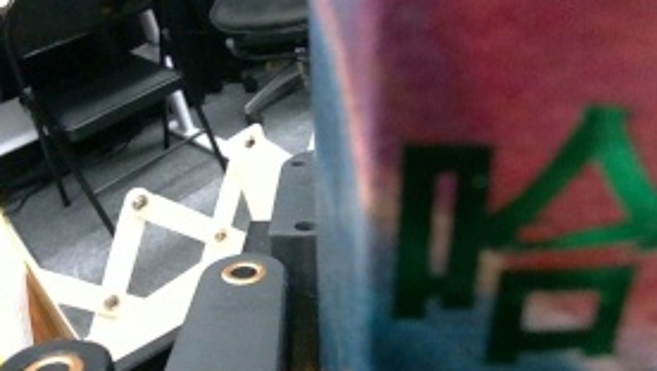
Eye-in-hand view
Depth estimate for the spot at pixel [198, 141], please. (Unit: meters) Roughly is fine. 2.0m
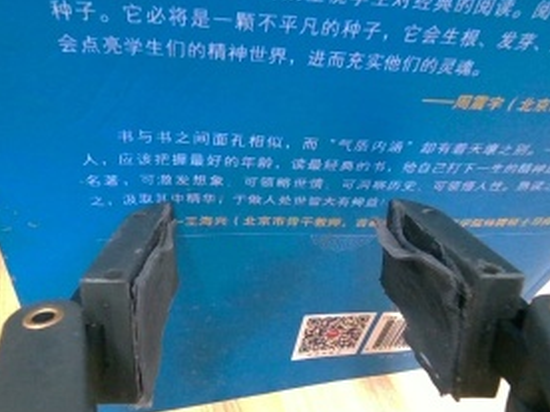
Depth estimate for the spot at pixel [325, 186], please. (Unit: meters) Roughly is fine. 0.1m
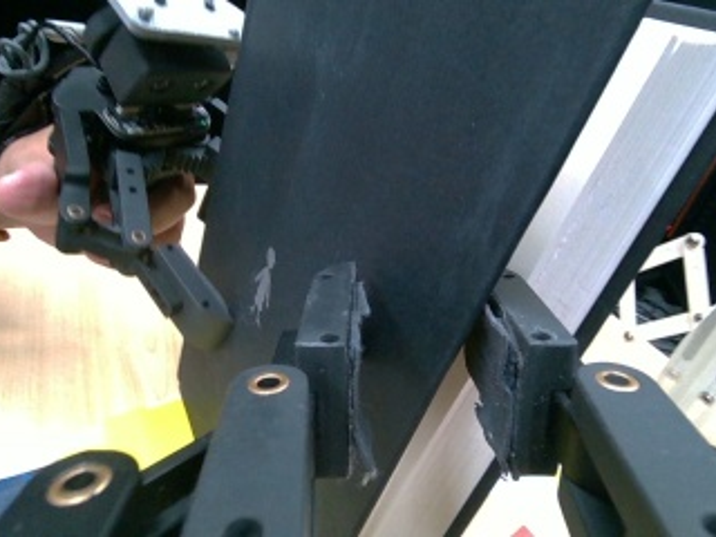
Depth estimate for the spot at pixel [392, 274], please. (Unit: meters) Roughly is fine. 0.1m
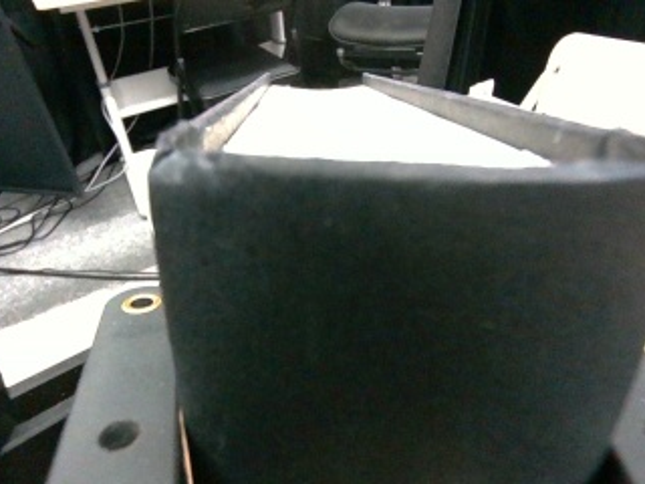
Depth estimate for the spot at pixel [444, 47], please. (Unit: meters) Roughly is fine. 1.4m
